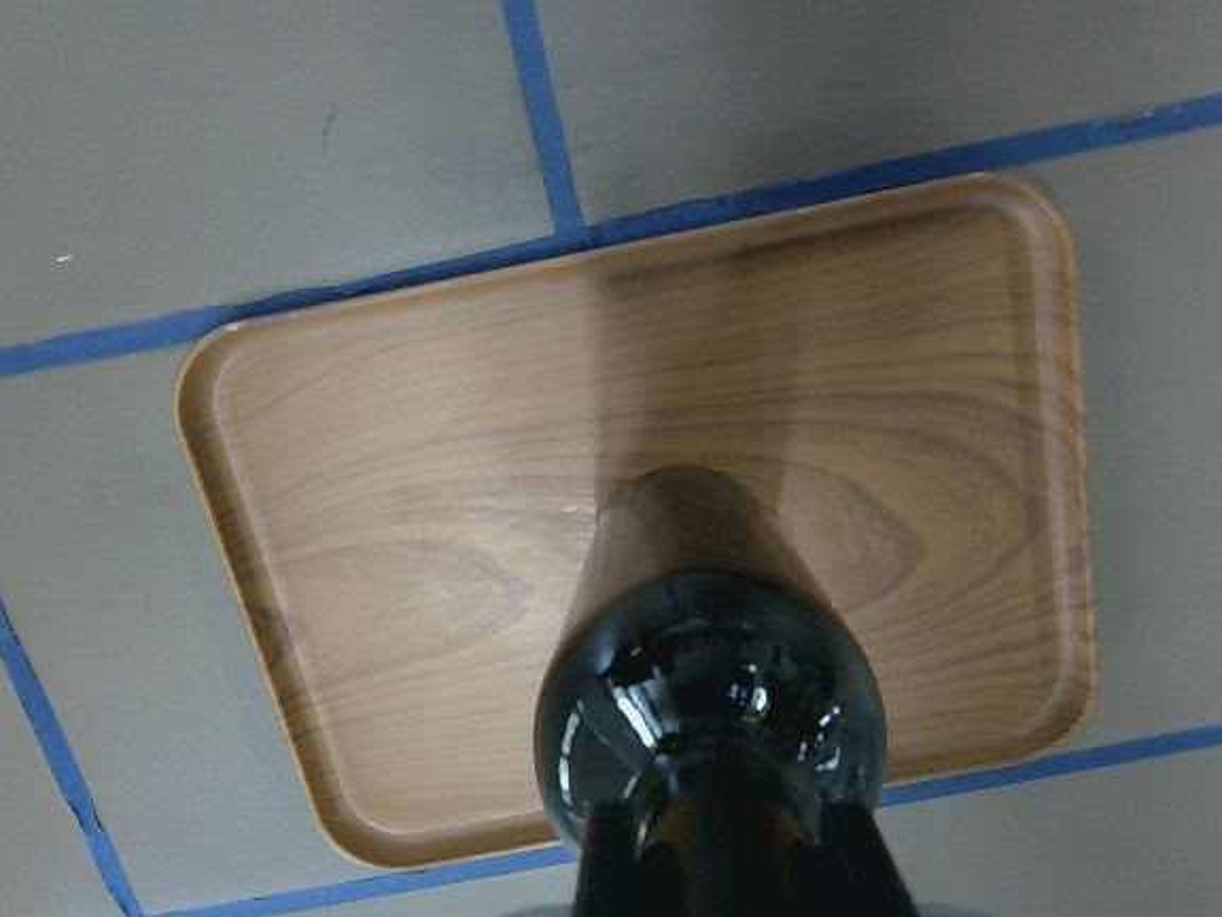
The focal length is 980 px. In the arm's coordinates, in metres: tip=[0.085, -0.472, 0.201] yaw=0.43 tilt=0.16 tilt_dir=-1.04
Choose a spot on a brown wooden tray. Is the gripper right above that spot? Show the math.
Brown wooden tray: at (406, 451)
Where the gripper would land: (677, 512)
Gap right in the picture ≈ -0.097 m
Gap up in the picture ≈ 0.026 m
Picture right, in the arm's axes = (cos(yaw), sin(yaw)) = (cos(0.43), sin(0.43)) = (0.909, 0.417)
Picture up, in the arm's axes = (-sin(yaw), cos(yaw)) = (-0.417, 0.909)
Move = gap right × picture right + gap up × picture up = -0.097 × (0.909, 0.417) + 0.026 × (-0.417, 0.909) = (-0.099, -0.017) m
Goal = tip + move = (0.085, -0.472) + (-0.099, -0.017) = (-0.014, -0.489) m
Distance to move = √((-0.099)² + (-0.017)²) = 0.100 m
Lined up (within 0.02 m)? 0.100 ≥ 0.02, so no
